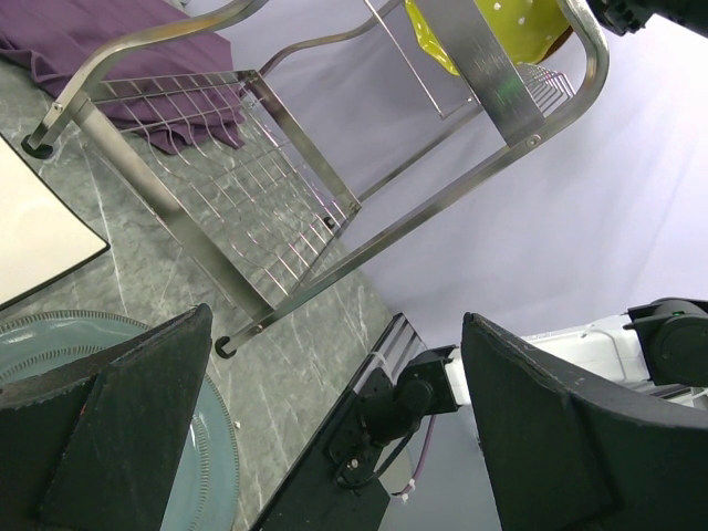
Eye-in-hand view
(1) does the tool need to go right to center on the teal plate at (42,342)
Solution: no
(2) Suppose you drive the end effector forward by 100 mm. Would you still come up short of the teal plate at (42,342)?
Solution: no
